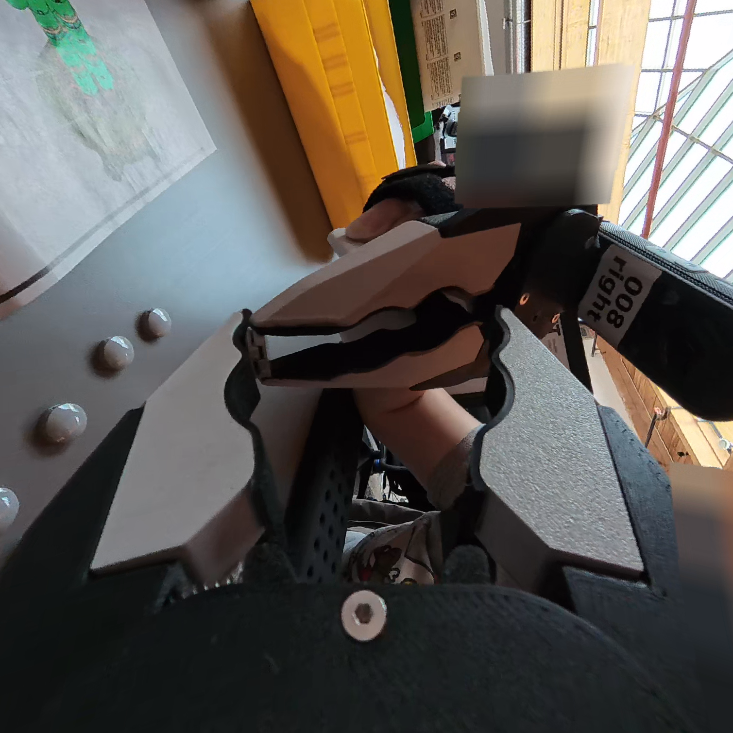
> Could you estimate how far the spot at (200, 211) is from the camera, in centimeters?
25.6 cm
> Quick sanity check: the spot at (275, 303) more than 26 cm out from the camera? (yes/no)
no
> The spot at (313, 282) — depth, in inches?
4.6 in
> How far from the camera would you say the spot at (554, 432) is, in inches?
3.2 in
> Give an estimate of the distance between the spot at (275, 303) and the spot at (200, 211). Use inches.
7.2 in
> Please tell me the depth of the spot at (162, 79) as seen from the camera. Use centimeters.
23.0 cm
